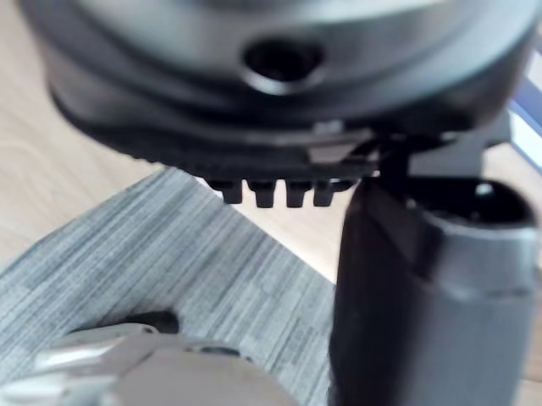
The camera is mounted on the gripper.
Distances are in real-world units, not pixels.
**Question:** Compute the norm of the vector from the spot at pixel (164, 315) to the spot at pixel (526, 89).
**Answer:** 25.9 in

**Question:** Need depth of the spot at pixel (481, 15) from the camera.
**Answer:** 1.6 in

**Question:** How far back from the lens is the spot at pixel (219, 368)?
**Answer:** 6.8 in

**Question:** What's the z-distance of the spot at pixel (164, 315) from the camera?
**Answer:** 20.9 in

**Question:** Find the distance between the spot at pixel (526, 89) and the camera.
**Answer:** 9.8 in

**Question:** How much more distant than the spot at pixel (86, 380) is the spot at pixel (143, 270)?
**Answer:** 16.4 in

